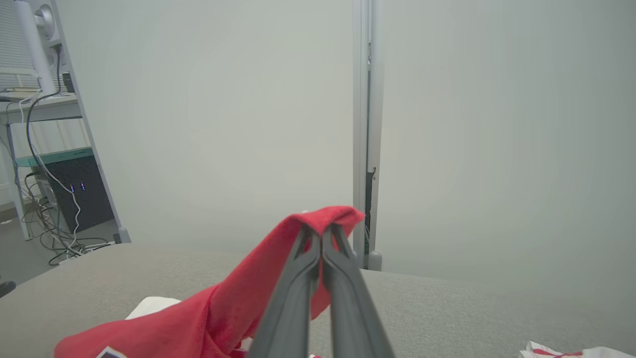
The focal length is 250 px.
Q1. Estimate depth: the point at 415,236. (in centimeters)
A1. Around 69.9 centimeters.

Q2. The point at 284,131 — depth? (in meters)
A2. It's roughly 0.695 meters from the lens.

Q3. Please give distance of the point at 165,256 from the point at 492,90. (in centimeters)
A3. Around 81.6 centimeters.

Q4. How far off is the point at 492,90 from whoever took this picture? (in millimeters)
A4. The camera is 533 millimeters from the point at 492,90.

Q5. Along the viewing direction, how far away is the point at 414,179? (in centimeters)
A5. I'd say 64.7 centimeters.

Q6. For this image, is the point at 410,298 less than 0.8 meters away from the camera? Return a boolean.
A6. True

